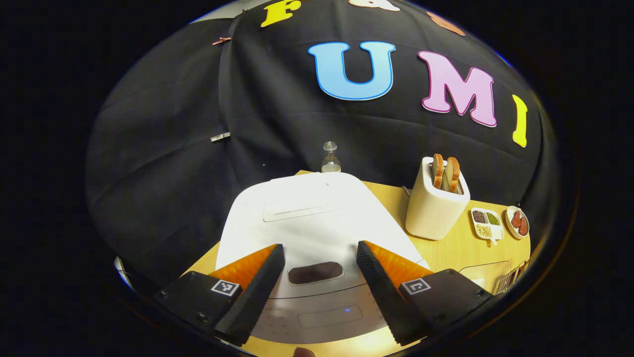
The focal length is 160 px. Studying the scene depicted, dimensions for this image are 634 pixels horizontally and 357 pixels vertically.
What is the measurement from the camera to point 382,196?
515 millimetres

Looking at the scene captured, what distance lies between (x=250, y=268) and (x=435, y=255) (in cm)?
38.4

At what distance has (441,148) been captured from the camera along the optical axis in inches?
17.42

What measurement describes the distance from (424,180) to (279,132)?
0.595 m

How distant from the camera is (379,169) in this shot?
1.943 ft

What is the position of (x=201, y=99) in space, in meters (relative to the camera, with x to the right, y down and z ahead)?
(-0.558, -0.448, 0.516)

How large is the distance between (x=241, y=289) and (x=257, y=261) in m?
0.043

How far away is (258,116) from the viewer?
2.094 ft

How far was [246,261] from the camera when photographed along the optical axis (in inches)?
4.14

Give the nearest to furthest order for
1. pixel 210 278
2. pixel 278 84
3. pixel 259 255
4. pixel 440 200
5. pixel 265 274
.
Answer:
pixel 210 278 → pixel 265 274 → pixel 259 255 → pixel 440 200 → pixel 278 84

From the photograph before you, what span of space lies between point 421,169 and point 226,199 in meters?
0.921

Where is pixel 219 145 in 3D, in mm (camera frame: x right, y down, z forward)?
(-506, -213, 688)

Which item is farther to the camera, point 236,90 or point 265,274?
point 236,90

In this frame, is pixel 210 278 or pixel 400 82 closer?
pixel 210 278

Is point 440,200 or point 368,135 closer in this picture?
point 440,200

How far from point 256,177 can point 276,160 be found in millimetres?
191

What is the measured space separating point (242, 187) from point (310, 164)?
457mm

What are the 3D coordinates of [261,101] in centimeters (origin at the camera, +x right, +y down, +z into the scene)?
(-24.8, -40.3, 59.0)

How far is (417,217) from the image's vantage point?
1.054 ft

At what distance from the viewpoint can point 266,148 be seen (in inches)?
28.55

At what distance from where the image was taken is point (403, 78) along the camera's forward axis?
0.367 meters

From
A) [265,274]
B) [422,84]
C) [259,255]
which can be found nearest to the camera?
[265,274]

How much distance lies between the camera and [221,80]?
21.18 inches
